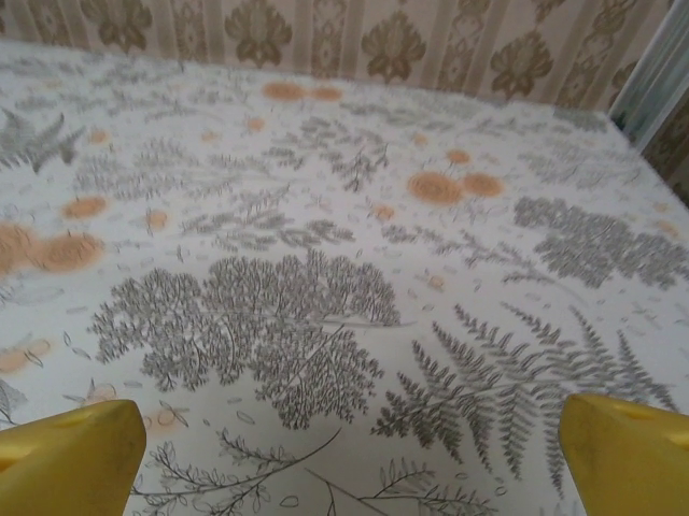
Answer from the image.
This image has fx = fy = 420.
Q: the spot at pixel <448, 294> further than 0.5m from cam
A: No
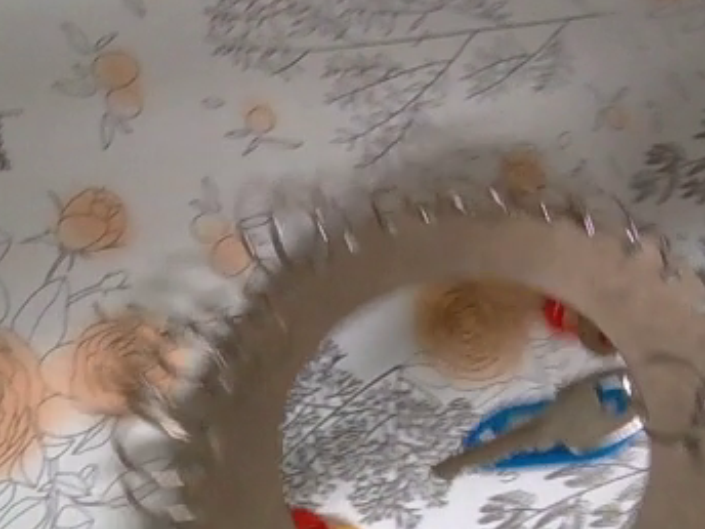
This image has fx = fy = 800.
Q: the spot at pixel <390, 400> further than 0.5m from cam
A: No
